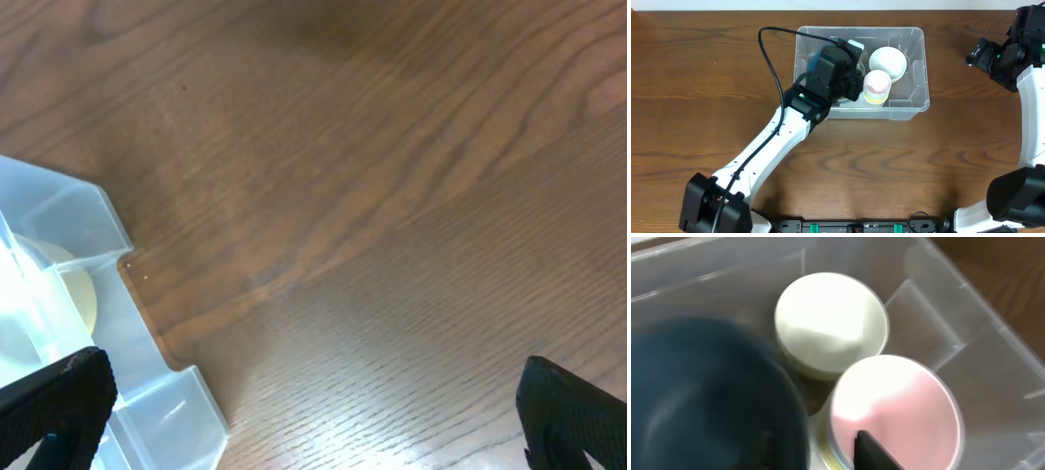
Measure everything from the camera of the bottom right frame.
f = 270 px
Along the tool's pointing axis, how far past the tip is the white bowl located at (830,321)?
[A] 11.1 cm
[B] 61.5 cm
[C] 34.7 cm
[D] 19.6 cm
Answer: D
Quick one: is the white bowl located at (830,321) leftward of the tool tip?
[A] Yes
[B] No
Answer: B
